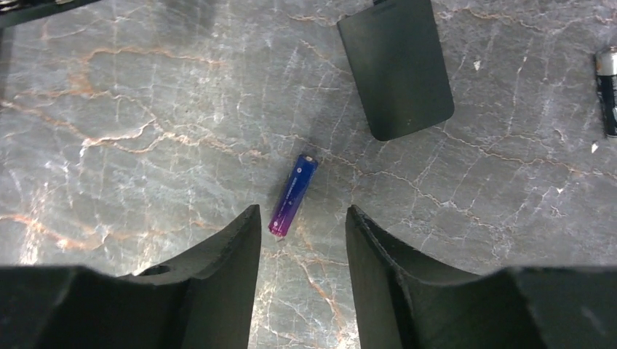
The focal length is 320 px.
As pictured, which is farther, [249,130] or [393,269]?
[249,130]

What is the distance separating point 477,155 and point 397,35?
70mm

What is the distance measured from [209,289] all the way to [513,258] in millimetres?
172

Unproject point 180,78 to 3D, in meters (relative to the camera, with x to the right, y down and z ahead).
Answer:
(-0.058, -0.045, 0.144)

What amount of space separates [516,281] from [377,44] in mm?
118

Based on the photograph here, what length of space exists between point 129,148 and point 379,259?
0.444 ft

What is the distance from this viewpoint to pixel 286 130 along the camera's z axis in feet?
0.49

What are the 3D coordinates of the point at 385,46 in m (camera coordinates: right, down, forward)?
(0.033, -0.054, 0.131)

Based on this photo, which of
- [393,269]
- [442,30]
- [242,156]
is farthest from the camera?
[242,156]

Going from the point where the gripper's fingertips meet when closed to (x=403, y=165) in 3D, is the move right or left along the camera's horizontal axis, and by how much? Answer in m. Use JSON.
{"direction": "right", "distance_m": 0.049}

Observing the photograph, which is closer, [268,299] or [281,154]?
[281,154]

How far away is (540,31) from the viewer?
0.435ft

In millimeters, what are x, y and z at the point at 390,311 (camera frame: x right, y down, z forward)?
(17, 28, 66)

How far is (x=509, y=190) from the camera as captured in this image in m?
0.16

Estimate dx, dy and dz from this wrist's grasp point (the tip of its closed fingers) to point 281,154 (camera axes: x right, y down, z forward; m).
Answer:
(-0.011, -0.027, 0.006)

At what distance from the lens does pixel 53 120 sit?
15.3 cm

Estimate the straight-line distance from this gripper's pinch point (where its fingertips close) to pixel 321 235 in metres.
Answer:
0.03

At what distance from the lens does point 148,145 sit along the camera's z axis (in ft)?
0.51

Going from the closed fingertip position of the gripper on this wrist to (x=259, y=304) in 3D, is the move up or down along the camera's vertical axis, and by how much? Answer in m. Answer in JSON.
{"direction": "down", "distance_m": 0.060}

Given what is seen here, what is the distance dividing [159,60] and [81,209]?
0.308 feet

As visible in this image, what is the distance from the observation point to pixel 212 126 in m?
0.15

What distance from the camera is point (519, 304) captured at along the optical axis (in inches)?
1.27

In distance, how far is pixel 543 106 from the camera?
143 millimetres

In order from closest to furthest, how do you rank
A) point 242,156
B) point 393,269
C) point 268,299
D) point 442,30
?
1. point 393,269
2. point 442,30
3. point 242,156
4. point 268,299

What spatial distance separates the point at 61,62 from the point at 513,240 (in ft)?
0.79

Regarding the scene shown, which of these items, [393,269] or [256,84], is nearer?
[393,269]

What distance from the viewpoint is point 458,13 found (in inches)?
5.17
